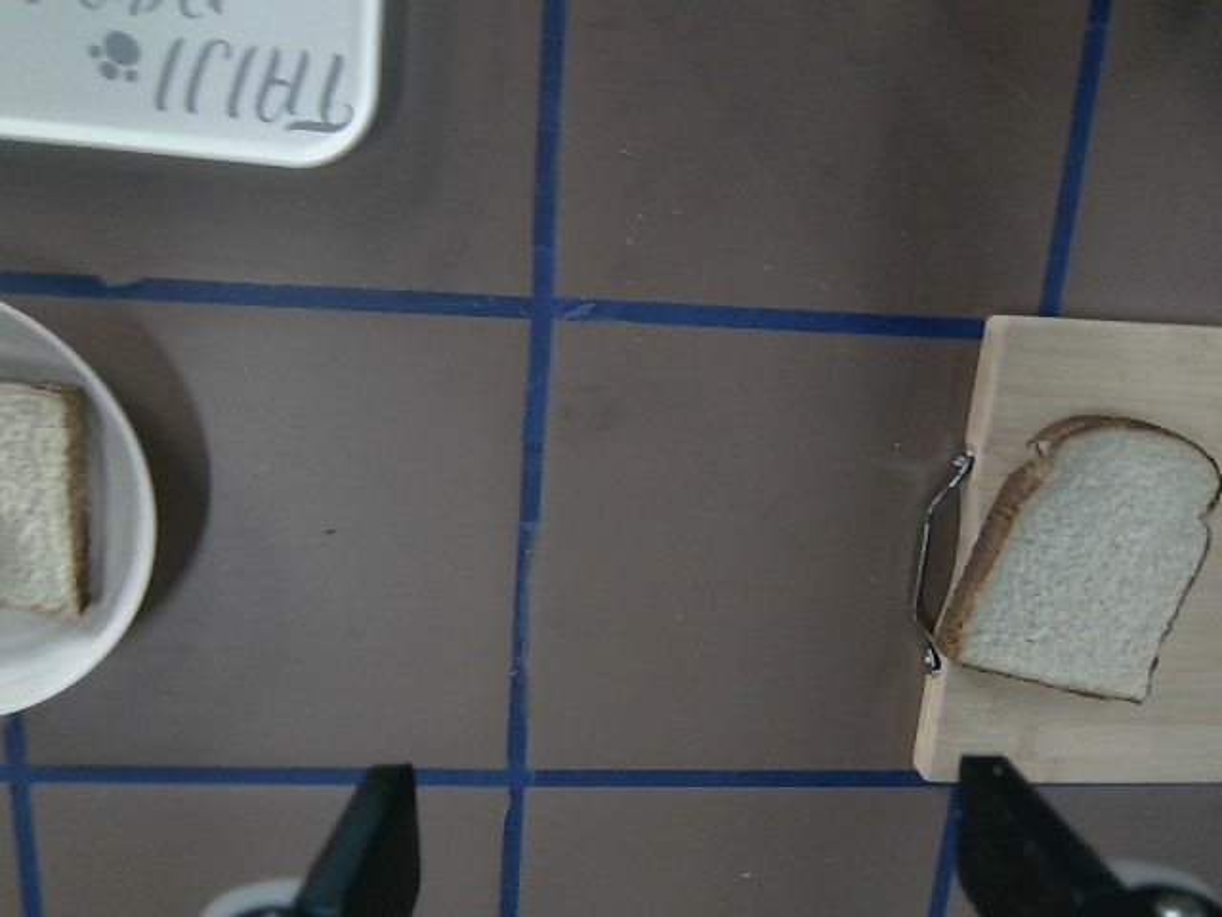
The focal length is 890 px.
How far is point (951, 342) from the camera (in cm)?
41.9
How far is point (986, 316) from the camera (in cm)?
41.7
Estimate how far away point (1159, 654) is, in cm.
45.2
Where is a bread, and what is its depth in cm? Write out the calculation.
Position in the image: (1093, 543)
Edge pixels: (1033, 680), (1141, 423)
Size in the image = sqrt((1141 - 1033)^2 + (680 - 423)^2) = 279 px
Actual size: about 13.2 cm
Depth = focal length * actual size / size in the image = 890 * 13.2 / 279 = 42.1 cm
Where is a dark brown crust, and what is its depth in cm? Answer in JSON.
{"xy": [1033, 472], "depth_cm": 41.1}
